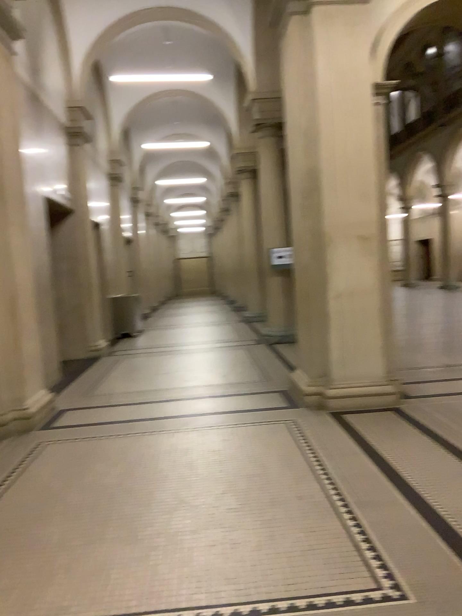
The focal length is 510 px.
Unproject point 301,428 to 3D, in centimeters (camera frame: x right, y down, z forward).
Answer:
(62, 112, 452)

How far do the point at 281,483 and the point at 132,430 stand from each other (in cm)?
181

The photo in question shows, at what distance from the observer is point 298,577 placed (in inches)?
94.1

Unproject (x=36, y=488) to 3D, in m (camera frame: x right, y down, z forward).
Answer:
(-1.37, 1.33, 3.64)

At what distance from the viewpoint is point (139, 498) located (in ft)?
11.0

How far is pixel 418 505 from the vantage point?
9.88 feet

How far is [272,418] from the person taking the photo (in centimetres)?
486

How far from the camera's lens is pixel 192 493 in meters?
3.36

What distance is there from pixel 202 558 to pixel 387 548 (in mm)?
931

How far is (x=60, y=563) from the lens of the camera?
8.62 ft

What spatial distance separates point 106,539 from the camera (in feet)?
9.33

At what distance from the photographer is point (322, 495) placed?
3211mm

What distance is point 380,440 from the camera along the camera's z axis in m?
4.12

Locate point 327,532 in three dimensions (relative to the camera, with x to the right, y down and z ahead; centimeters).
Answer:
(53, 125, 278)
